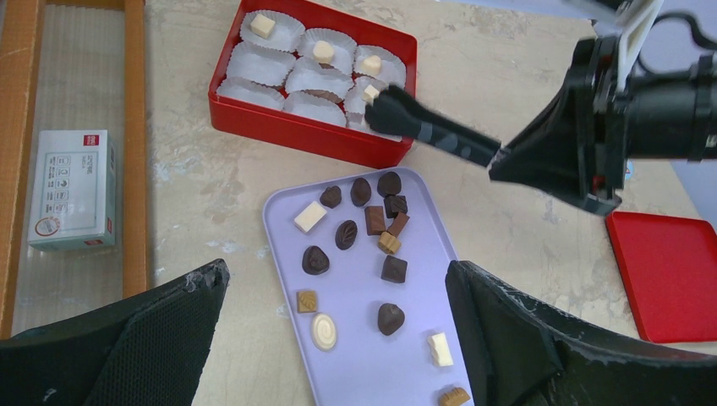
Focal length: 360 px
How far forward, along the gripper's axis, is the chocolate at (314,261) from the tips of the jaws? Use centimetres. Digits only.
14.5
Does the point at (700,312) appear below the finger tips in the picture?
Yes.
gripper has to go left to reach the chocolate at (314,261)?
Yes.
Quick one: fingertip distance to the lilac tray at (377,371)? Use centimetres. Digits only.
28.5
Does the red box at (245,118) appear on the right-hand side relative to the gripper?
No.
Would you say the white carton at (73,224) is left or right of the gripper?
left
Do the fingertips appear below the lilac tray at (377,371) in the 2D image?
No.
